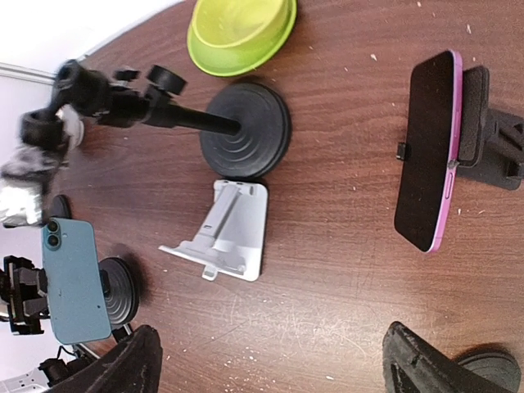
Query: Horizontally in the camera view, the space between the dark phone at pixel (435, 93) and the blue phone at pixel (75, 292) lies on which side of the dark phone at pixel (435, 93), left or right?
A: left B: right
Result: A: left
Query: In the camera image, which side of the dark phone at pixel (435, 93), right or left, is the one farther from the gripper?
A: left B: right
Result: B: right
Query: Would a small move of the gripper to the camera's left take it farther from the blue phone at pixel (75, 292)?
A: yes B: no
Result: B: no
